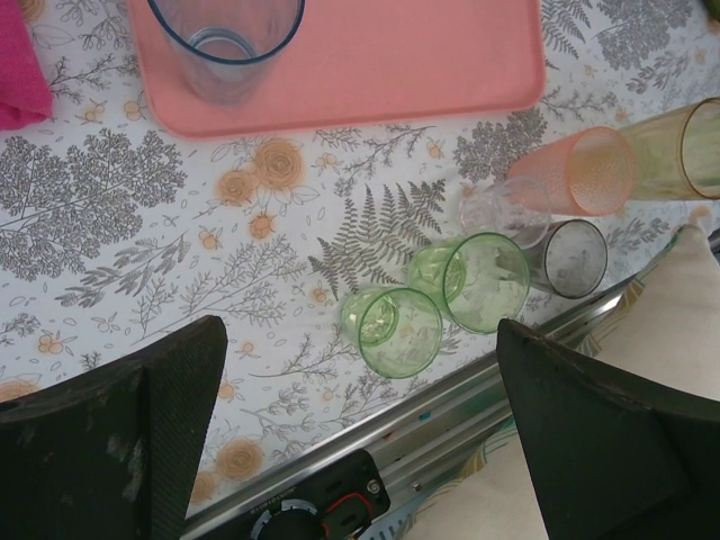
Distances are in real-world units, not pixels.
[INFO] d(the spot at (187, 303), the spot at (377, 308)): 17.0 cm
[INFO] the spot at (372, 55) distance from lens: 40.1 cm
[INFO] less depth (the spot at (187, 303) vs the spot at (484, 428)): The spot at (187, 303)
[INFO] distance from the spot at (372, 55) to the spot at (484, 428): 39.6 cm
[INFO] sensor-to-spot at (659, 306) distance: 41.4 cm
[INFO] viewer distance to the spot at (369, 63): 40.0 cm
[INFO] Euclidean the spot at (151, 290)–the spot at (369, 63): 27.7 cm
